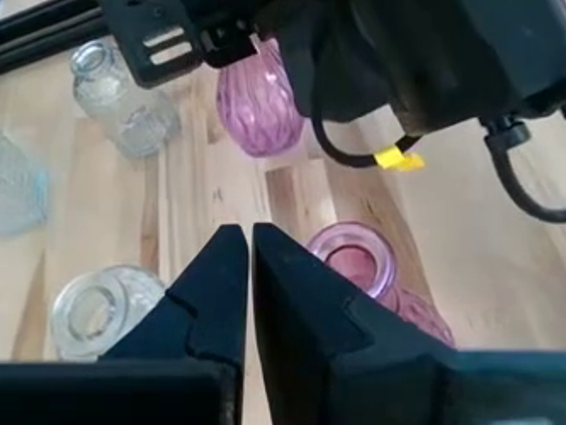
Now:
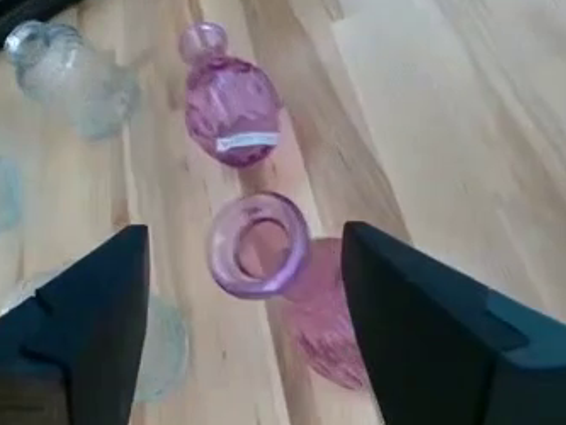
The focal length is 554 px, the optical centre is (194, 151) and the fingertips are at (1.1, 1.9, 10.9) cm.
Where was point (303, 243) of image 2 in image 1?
[391, 273]
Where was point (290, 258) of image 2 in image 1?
[378, 281]
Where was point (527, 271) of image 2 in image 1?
[533, 331]
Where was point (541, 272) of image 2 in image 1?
[545, 334]
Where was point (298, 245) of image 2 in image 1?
[386, 273]
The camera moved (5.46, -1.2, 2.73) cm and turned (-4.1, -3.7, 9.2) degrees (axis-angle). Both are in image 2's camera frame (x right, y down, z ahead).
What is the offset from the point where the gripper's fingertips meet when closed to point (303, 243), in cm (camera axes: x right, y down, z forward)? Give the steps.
Same point in image 1: (391, 273)
Lens distortion: small
With the camera's turn undone = (391, 273) rotated by (4.1, 3.7, -9.2) degrees = (444, 199)
Disparity in x = 444 - 303 = 141 px
Pixels from centre = 444 - 194 = 250 px
Depth = (focal length * move right - pixels from centre * move ahead) / disparity = (554 * 5.46 - 250 * 2.73) / 141 = (3024.84 - 682.5) / 141 = 2342.34 / 141 = 16.6 cm
Right of the camera = (x - centre x) * depth / focal length = (303 - 194) * 16.6 / 554 = 3.3 cm
Down from the camera = (y - centre y) * depth / focal length = (243 - 151) * 16.6 / 554 = 2.8 cm
From the fingertips = (right, down, depth) - fingertips = (3.3, 2.8, 16.6) - (1.1, 1.9, 10.9) = (2.2, 0.9, 5.7) cm
Between the fingers? no
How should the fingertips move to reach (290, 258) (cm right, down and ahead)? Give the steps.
Same point in image 1: (378, 281)
Lens distortion: small
With the camera's turn undone = (378, 281) rotated by (4.1, 3.7, -9.2) degrees = (432, 208)
Disparity in x = 432 - 290 = 142 px
Pixels from centre = 432 - 194 = 238 px
Depth = (focal length * move right - pixels from centre * move ahead) / disparity = (554 * 5.46 - 238 * 2.73) / 142 = (3024.84 - 649.74) / 142 = 2375.1 / 142 = 16.7 cm
Right of the camera = (x - centre x) * depth / focal length = (290 - 194) * 16.7 / 554 = 2.9 cm
Down from the camera = (y - centre y) * depth / focal length = (258 - 151) * 16.7 / 554 = 3.2 cm
From the fingertips = (right, down, depth) - fingertips = (2.9, 3.2, 16.7) - (1.1, 1.9, 10.9) = (1.8, 1.3, 5.8) cm
Between the fingers? no
